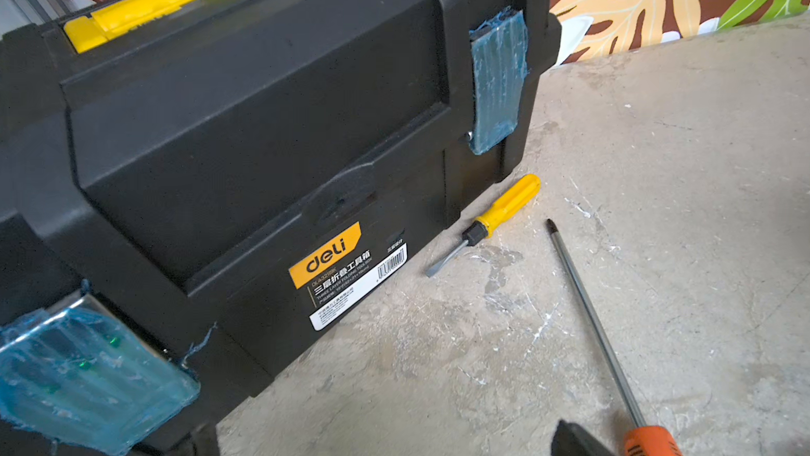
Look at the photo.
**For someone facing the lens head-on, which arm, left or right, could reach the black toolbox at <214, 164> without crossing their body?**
right

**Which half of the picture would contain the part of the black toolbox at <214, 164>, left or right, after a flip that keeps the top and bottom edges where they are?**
right

